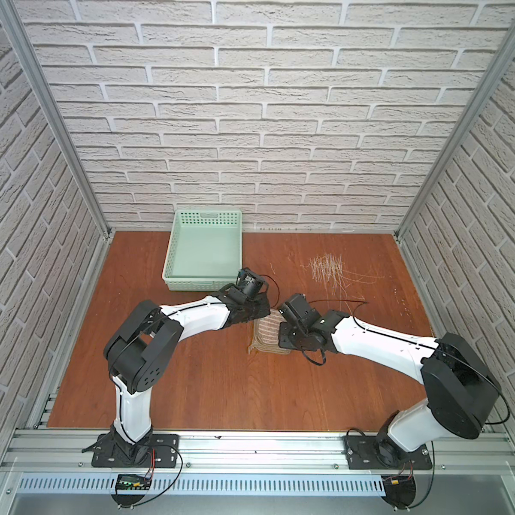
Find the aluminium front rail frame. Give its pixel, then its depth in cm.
(239, 462), 76.1 cm
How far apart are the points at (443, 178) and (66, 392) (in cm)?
132.2
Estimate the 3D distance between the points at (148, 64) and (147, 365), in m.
0.75
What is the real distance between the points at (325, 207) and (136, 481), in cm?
102.8
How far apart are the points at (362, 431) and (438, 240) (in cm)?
66.9
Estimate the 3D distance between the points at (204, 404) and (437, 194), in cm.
101.4
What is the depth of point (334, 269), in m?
1.12
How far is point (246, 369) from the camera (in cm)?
88.9
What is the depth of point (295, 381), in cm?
86.8
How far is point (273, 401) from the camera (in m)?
0.84
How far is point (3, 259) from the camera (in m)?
0.72
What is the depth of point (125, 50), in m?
0.79
